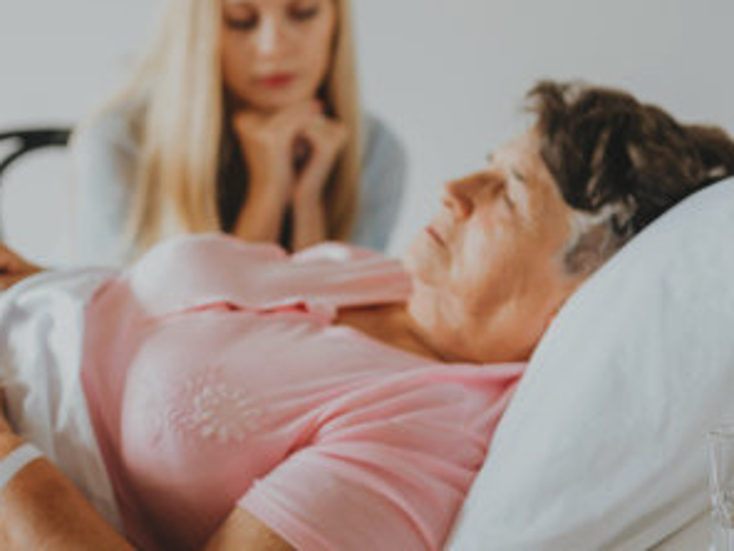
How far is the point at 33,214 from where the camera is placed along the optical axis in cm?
414

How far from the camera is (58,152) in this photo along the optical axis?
414cm

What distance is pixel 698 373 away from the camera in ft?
4.55

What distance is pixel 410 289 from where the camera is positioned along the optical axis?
185 cm

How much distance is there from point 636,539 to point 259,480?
0.36 m

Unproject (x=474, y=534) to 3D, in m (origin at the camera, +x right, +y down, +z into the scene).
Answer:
(0.10, 0.24, 1.43)

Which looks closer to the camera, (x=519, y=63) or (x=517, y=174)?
(x=517, y=174)

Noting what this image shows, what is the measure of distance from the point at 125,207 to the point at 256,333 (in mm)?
1383

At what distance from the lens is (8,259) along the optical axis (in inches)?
76.2

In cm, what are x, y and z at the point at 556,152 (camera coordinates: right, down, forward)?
(21, -14, 175)

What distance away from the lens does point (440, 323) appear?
177 centimetres

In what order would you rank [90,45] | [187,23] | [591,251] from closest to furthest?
1. [591,251]
2. [187,23]
3. [90,45]

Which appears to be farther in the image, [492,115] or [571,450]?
[492,115]

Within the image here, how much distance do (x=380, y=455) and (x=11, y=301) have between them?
1.73 ft

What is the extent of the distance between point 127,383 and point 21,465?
0.59 feet

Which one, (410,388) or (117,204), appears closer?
(410,388)

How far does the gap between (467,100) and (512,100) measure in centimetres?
12

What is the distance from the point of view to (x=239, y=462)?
156 centimetres

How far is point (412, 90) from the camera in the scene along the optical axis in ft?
13.4

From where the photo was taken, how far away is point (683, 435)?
1370mm

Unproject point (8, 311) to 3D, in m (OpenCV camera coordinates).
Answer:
(-0.41, 0.04, 1.76)

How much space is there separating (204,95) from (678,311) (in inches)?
67.7

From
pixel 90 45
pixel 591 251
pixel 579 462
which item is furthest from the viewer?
pixel 90 45
